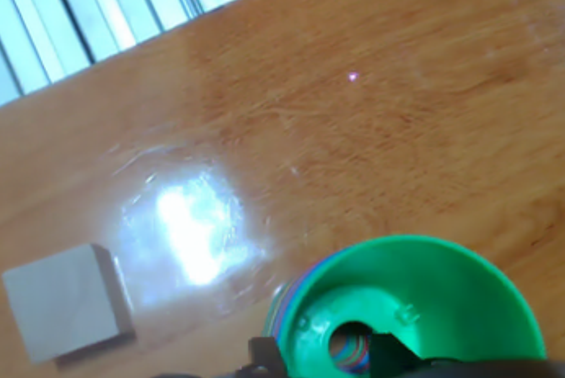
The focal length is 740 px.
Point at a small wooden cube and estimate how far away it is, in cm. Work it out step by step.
Location: (64, 288)
Edges: (52, 255), (83, 346)
Size in pixels = sqrt((83 - 52)^2 + (346 - 255)^2) = 96 px
Physical size: about 4.7 cm
Depth = focal length * physical size / size in pixels = 740 * 4.7 / 96 = 36.2 cm
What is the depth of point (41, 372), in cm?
41.0
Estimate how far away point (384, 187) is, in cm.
41.8
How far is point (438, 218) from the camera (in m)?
0.413
